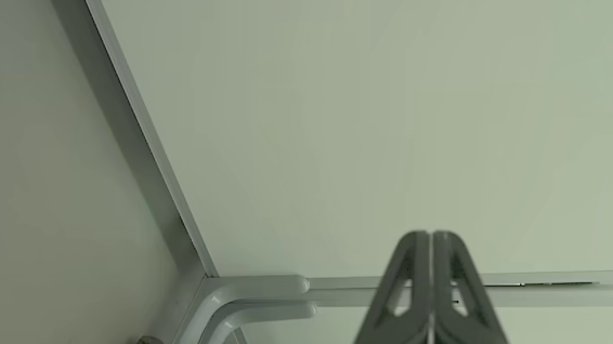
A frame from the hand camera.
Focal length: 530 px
Prompt: Find how much deeper the point at (219, 333) is than the point at (82, 225) in this image. Round it.
Response: 7 inches

Prompt: What's the depth of the point at (370, 227) in this frame? Round it.
Response: 33 inches

Prompt: how far away is the point at (66, 95) from the camera in this shot
Round it.
Response: 30 inches

Prompt: Please determine how far apart the point at (82, 225) and the point at (219, 333) are. Round it.
Response: 12 inches

